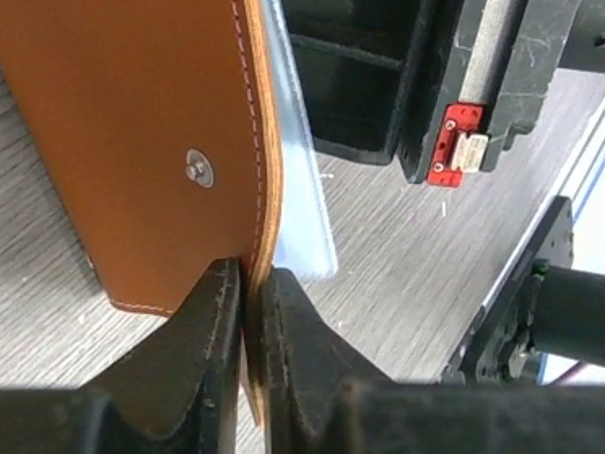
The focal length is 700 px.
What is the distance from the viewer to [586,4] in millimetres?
143

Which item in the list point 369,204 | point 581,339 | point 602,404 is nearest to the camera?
point 602,404

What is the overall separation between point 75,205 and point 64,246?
0.018m

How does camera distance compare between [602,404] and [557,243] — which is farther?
[557,243]

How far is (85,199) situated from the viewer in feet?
0.569

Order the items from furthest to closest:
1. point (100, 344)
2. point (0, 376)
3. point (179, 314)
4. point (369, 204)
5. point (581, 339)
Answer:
point (581, 339) → point (369, 204) → point (100, 344) → point (0, 376) → point (179, 314)

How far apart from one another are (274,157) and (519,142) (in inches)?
15.54

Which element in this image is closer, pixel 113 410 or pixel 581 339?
pixel 113 410

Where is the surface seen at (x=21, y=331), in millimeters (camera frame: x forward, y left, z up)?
(184, 75, -28)

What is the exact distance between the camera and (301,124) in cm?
13.7

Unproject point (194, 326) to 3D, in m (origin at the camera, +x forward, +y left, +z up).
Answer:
(0.102, 0.016, -0.014)

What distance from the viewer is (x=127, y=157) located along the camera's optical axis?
153mm

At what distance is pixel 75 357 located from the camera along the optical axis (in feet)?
0.659

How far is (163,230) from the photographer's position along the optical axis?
16.2 cm

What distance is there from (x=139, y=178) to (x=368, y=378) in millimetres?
87

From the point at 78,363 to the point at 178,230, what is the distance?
6.9cm

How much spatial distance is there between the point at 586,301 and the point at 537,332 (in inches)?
1.57

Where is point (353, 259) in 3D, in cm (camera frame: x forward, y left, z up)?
(32.4, -2.3, -1.4)

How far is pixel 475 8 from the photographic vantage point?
0.442 ft

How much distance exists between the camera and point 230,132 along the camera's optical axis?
12.9 centimetres

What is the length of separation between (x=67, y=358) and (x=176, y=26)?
114 mm

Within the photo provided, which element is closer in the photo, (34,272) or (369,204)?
(34,272)

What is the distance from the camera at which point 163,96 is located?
5.30 inches
